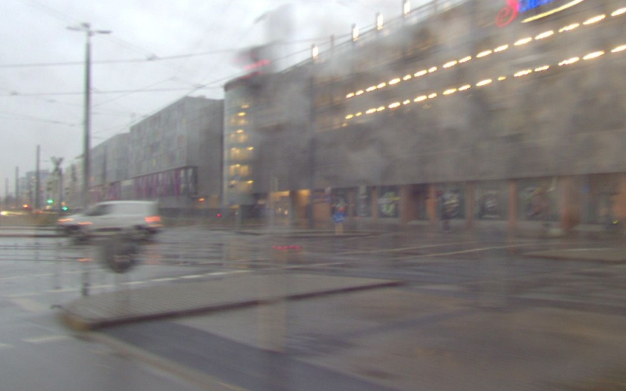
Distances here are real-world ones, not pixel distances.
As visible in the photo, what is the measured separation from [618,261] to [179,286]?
12.5 metres

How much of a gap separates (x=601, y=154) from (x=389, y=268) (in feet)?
119

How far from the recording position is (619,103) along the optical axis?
4327cm

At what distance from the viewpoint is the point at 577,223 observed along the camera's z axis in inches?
1884

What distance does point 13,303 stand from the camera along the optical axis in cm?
928

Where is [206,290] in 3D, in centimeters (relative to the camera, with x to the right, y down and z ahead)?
(-176, 154, 965)

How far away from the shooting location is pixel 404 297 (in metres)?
9.26

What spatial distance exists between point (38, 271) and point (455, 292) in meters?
9.79

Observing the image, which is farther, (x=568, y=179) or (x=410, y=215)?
(x=410, y=215)

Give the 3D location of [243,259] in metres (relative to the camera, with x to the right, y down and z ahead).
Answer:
(-2.07, 1.88, 17.28)

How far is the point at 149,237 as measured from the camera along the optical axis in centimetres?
2660

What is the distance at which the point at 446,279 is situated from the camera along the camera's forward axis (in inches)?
480

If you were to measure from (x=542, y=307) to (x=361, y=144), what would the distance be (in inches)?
2584

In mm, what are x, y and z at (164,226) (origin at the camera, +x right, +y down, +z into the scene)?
(-6802, 1393, 26707)

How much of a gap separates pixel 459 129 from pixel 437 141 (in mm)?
3900

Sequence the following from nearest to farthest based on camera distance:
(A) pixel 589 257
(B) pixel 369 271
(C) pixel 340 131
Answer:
(B) pixel 369 271 < (A) pixel 589 257 < (C) pixel 340 131

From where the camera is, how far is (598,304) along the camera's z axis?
28.7ft

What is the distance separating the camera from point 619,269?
50.0 ft

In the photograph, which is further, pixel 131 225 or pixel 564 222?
pixel 564 222

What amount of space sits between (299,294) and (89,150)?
3122cm

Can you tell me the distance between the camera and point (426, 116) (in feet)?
206

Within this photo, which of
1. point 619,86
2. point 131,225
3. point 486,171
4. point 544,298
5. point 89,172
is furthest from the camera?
point 486,171
